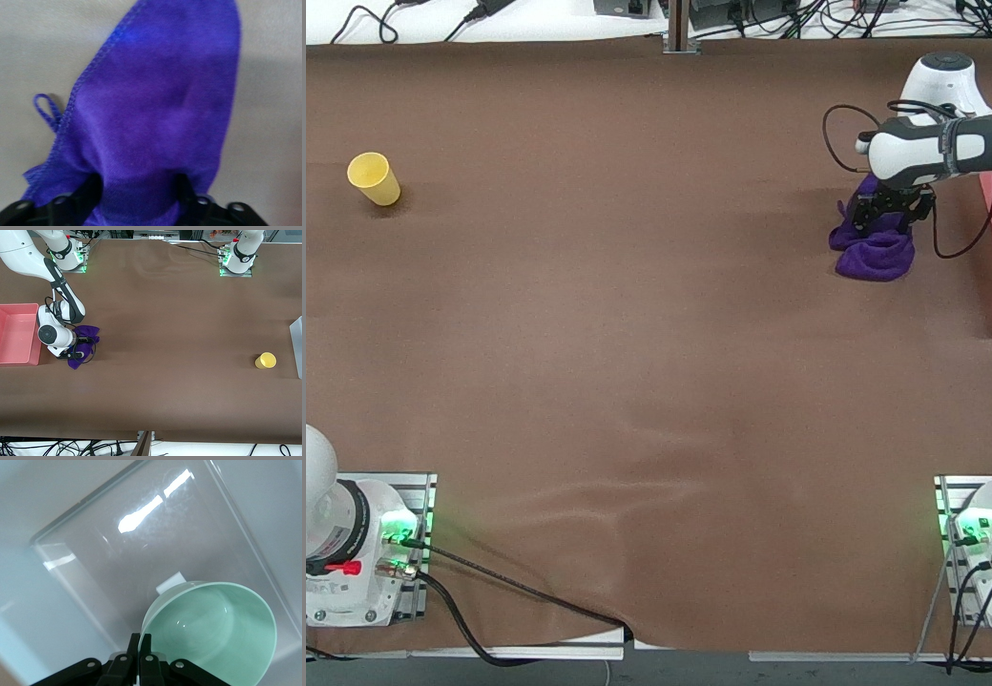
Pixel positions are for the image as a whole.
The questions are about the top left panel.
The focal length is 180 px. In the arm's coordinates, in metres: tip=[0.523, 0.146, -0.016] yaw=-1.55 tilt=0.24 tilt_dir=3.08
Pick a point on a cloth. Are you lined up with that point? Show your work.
Cloth: pixel (161, 94)
Going straight down, the gripper lands at: (139, 180)
Offset right in the image ≈ 0.017 m
Offset up in the image ≈ 0.084 m
Image right, in the arm's axes = (cos(yaw), sin(yaw)) = (cos(-1.55), sin(-1.55)) = (0.021, -1.000)
Image up, in the arm's axes = (-sin(yaw), cos(yaw)) = (1.000, 0.021)
Move = offset right * image right + offset up * image up = 0.017 * (0.021, -1.000) + 0.084 * (1.000, 0.021) = (0.084, -0.015) m
Goal = tip + move = (0.523, 0.146) + (0.084, -0.015) = (0.607, 0.131) m
Distance to move = sqrt(0.084^2 + (-0.015)^2) = 0.085 m
Lined up (within 0.02 m)? 0.085 >= 0.02, so no
